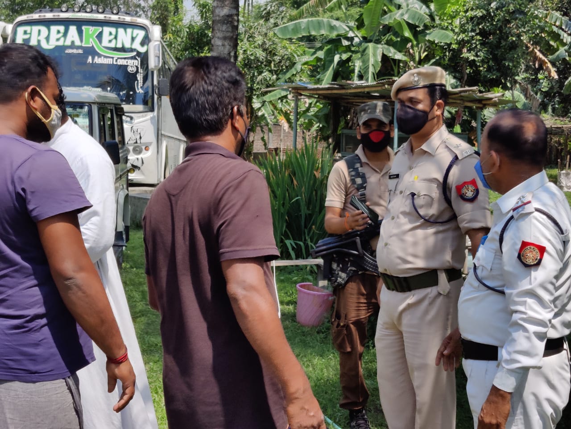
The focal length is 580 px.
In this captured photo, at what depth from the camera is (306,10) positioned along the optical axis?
19.0 meters

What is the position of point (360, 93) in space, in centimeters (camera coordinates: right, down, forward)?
(116, -187, 897)

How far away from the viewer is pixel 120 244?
6258 millimetres

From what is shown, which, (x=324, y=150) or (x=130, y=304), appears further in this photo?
(x=324, y=150)

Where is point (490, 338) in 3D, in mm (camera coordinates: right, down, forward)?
(747, 449, 2111)

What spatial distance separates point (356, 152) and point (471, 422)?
1852 millimetres

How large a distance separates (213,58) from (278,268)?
5506 millimetres

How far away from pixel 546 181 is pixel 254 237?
1149 millimetres

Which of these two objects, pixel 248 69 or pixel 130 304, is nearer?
pixel 130 304

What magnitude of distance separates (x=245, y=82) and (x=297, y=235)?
538 cm

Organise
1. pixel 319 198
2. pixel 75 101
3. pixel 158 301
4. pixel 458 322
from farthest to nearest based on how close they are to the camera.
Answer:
pixel 319 198, pixel 75 101, pixel 458 322, pixel 158 301

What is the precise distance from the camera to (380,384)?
121 inches

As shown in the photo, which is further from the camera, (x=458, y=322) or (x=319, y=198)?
(x=319, y=198)

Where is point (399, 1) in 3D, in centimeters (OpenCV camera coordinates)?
(256, -477, 1297)

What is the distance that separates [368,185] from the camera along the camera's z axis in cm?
359

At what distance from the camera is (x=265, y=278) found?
5.85 ft

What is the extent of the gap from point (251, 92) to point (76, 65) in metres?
5.98

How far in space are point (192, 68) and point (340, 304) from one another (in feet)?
7.18

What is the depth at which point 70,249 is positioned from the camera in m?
1.76

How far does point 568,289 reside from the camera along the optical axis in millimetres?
2062

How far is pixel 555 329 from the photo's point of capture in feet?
6.81

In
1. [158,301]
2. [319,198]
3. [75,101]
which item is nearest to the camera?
[158,301]

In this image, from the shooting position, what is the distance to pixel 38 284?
1788mm
